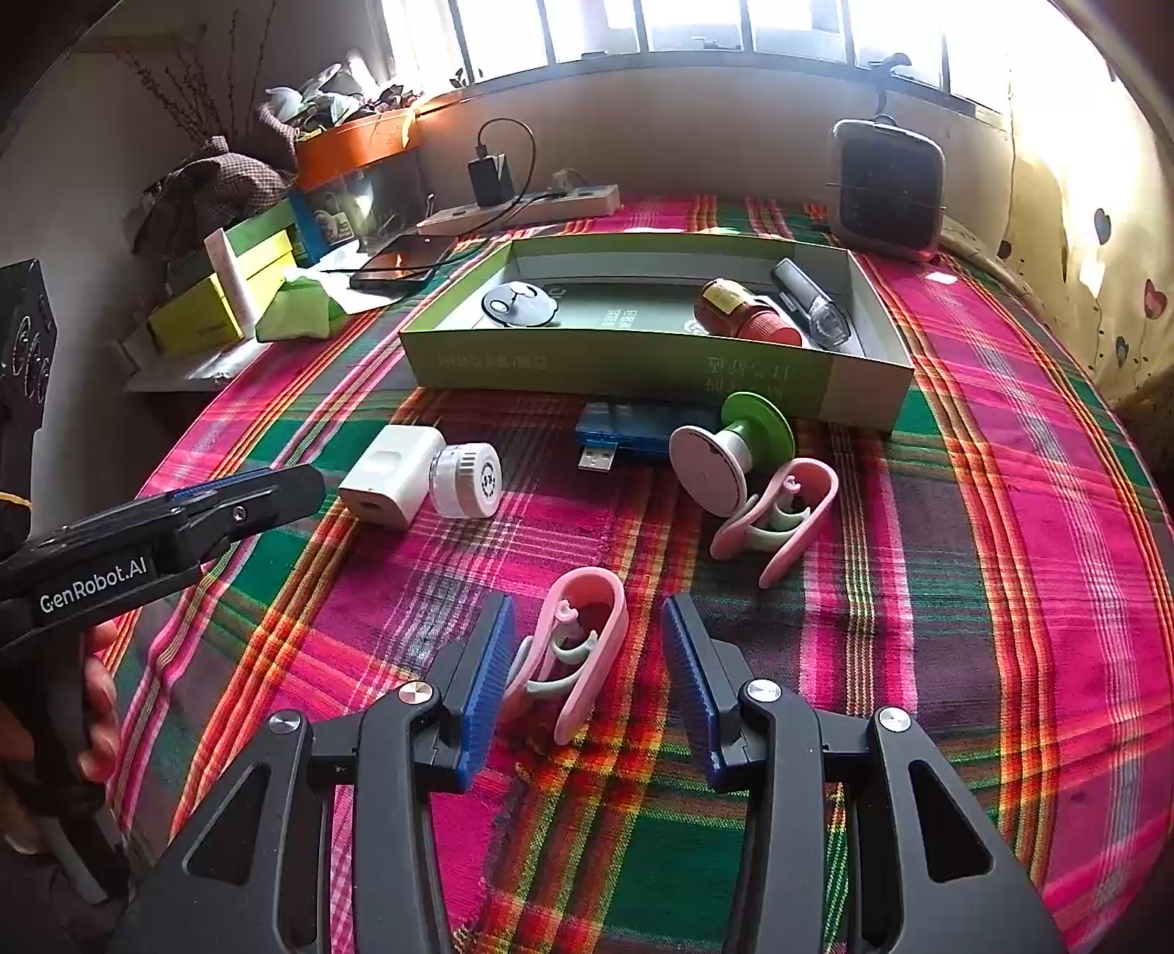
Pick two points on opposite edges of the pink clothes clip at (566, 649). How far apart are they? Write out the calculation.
Actual size ~ 2.2 cm
Edges: (534, 635), (609, 670)
Size in pixels = sqrt((609 - 534)**2 + (670 - 635)**2) = 83 px
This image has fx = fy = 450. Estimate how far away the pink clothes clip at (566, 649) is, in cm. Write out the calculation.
Distance = focal length * actual size / size in pixels = 450 * 2.2 / 83 = 11.9 cm
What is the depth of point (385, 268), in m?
0.360
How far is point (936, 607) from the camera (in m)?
0.112
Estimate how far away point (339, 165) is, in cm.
44.1
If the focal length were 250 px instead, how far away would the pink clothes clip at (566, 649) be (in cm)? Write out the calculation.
Distance = focal length * actual size / size in pixels = 250 * 2.2 / 83 = 6.6 cm
